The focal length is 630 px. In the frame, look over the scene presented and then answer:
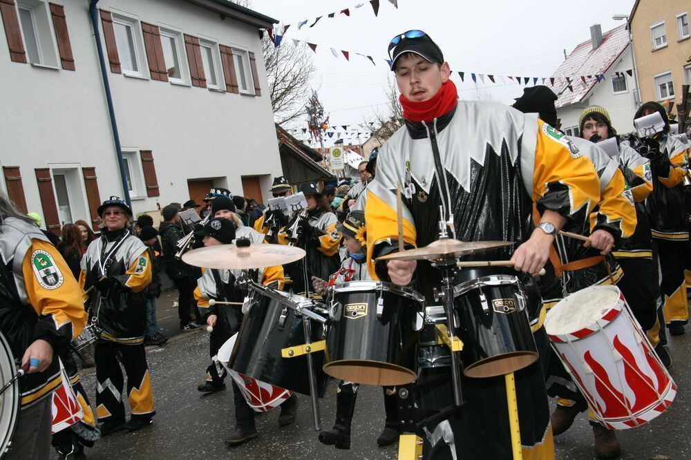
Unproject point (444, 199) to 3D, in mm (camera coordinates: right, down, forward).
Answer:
(398, -123, 2533)

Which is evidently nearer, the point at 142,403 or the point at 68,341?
the point at 68,341

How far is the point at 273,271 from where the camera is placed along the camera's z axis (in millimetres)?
5168

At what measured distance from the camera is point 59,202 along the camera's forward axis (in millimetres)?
13398

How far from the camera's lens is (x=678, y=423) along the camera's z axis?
410 centimetres

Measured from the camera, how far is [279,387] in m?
3.65

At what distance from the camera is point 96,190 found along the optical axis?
44.7 feet

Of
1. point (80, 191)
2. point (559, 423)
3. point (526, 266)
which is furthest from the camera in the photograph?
point (80, 191)

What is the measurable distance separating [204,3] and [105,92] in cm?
469

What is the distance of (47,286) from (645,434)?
3644 millimetres

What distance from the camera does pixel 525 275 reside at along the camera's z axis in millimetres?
2545

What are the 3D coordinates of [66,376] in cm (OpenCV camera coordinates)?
(-192, 101, 434)

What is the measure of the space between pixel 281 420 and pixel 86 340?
1.67 metres

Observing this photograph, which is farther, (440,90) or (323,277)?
(323,277)

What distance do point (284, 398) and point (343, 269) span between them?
1703mm

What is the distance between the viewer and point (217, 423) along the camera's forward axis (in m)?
5.44

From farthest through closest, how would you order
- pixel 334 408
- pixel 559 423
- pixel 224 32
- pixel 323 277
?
pixel 224 32
pixel 323 277
pixel 334 408
pixel 559 423

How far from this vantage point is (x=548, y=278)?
11.2ft

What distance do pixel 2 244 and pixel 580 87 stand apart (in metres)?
45.1

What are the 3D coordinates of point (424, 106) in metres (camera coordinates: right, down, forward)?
(0.32, -0.50, 2.57)

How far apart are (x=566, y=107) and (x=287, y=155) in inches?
1003

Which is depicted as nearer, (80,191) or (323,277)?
(323,277)

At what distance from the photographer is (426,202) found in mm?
2592
